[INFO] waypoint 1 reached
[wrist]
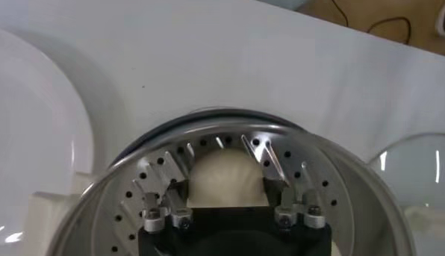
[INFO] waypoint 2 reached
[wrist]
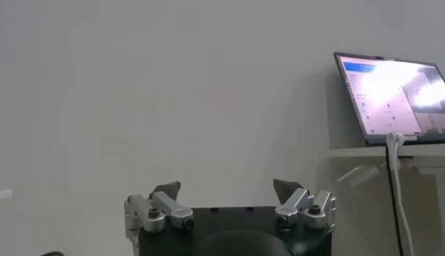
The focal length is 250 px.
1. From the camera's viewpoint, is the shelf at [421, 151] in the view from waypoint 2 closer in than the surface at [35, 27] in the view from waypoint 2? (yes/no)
Yes.
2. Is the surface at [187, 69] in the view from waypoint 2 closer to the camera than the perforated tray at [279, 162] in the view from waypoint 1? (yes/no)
No.
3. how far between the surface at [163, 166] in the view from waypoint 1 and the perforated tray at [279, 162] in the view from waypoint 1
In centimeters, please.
About 11.9 centimeters.
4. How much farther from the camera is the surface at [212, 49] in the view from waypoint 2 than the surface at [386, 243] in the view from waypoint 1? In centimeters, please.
34.4 centimeters.
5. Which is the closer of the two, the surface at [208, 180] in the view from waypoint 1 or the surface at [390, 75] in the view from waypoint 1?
The surface at [208, 180] in the view from waypoint 1.
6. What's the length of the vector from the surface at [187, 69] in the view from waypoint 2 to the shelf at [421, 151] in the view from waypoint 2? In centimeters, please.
About 45.7 centimeters.
